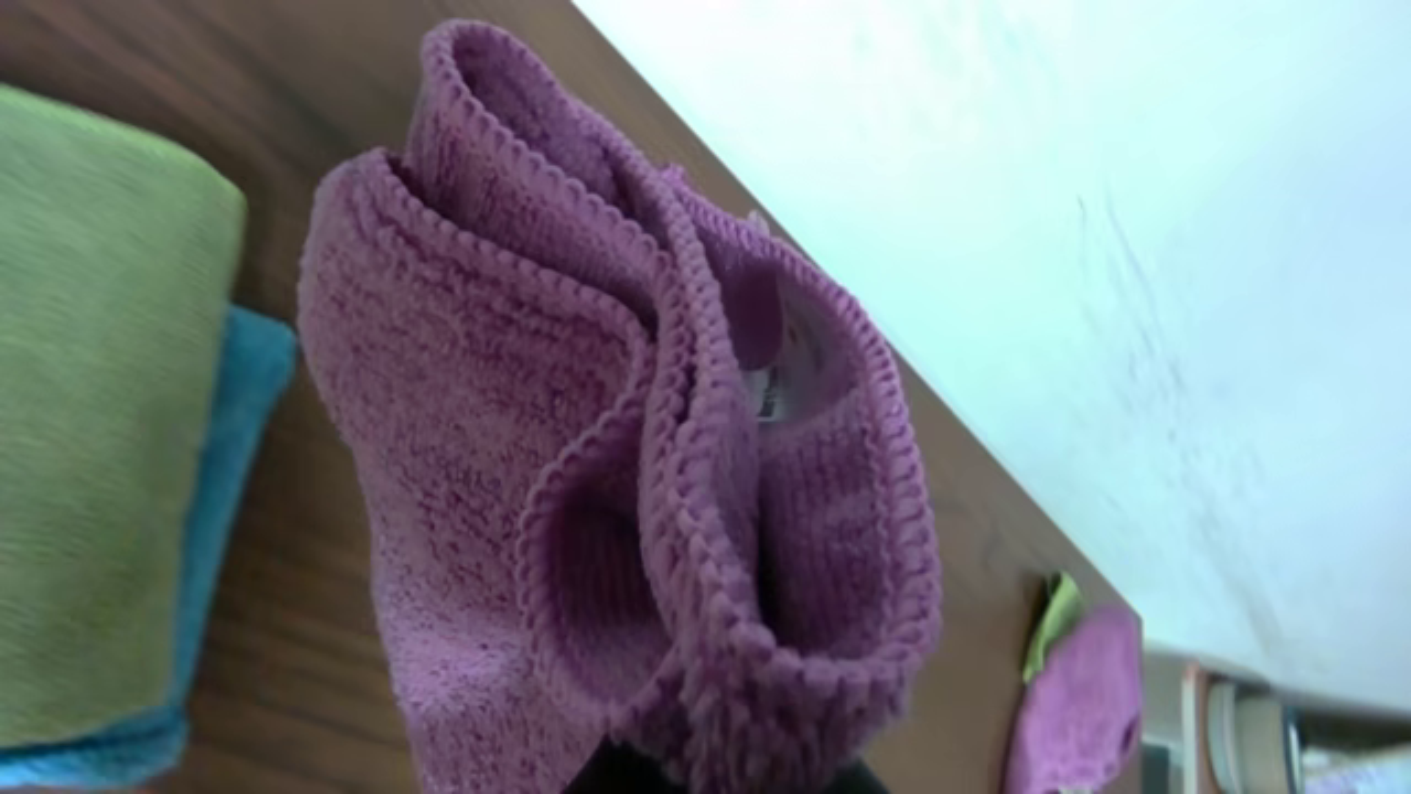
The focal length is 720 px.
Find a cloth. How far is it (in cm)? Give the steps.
Position in the image: (120, 210)
Edge pixels: (122, 126), (122, 715)
Span in the image = 715 - 126 = 589 px
Physical span: about 12.9 cm
Distance = focal length * physical span / span in the image = 720 * 12.9 / 589 = 15.8 cm
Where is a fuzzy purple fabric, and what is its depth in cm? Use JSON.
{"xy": [1074, 739], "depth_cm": 66.3}
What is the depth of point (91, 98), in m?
0.197
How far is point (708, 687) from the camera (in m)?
0.068
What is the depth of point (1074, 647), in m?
0.671
